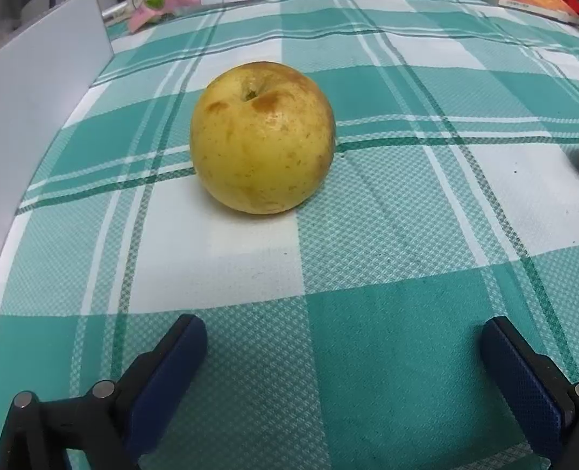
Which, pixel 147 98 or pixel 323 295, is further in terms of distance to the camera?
pixel 147 98

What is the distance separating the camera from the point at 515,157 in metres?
0.151

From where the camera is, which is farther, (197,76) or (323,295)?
(197,76)

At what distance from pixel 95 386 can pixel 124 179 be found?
138 millimetres

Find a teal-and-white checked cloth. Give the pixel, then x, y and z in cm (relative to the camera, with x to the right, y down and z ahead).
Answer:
(372, 407), at (2.5, 5.6, 9.4)

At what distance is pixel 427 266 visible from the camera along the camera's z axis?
0.396 ft

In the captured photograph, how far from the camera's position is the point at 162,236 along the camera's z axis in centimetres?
14.9

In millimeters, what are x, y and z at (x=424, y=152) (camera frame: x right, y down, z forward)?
(70, -43, 160)

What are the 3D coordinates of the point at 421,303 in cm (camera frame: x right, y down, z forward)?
(4.7, 2.5, 11.2)

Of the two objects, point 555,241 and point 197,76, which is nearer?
point 555,241

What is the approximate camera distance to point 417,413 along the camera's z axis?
9.0 cm

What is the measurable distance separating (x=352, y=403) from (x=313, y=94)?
0.373 ft

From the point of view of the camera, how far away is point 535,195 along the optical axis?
0.440 feet

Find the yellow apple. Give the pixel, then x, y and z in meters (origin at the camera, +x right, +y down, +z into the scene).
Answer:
[262,137], at (-0.010, -0.034, 0.114)

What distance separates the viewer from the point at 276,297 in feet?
0.403

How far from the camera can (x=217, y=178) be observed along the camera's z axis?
12.6cm

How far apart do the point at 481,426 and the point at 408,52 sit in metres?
0.273

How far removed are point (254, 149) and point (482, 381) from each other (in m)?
0.114

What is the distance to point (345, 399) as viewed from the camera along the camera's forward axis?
97mm
